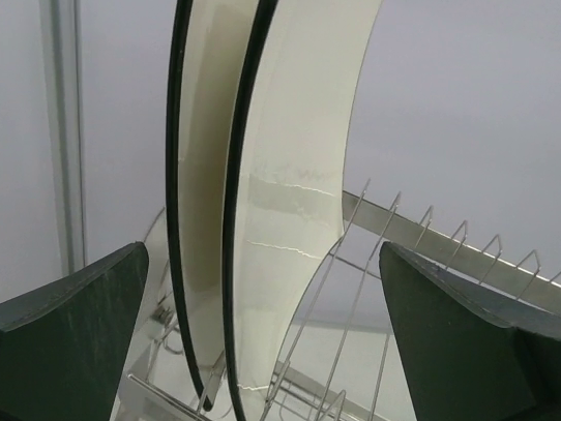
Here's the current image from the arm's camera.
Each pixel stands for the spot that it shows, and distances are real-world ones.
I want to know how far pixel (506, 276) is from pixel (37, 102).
As the crow flies, pixel (506, 276) to pixel (37, 102) is 510 mm.
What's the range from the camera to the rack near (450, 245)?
The rack near (450, 245) has a depth from the camera of 372 mm.
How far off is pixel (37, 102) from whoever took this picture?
The camera depth at pixel (37, 102) is 440 mm.
